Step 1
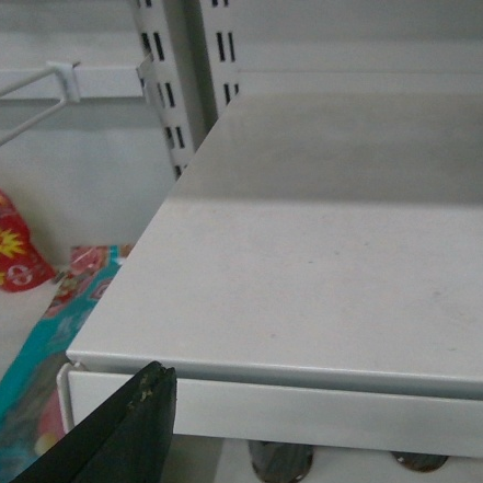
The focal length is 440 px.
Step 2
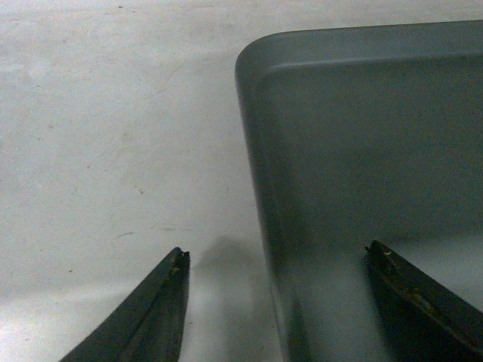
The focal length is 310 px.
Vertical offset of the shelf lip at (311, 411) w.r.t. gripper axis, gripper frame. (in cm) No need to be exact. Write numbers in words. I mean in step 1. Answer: down by eight centimetres
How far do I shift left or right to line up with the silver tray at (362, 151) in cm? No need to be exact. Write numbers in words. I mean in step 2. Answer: right by four centimetres
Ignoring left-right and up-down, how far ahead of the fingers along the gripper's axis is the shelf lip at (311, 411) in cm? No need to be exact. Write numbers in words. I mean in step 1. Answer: six centimetres
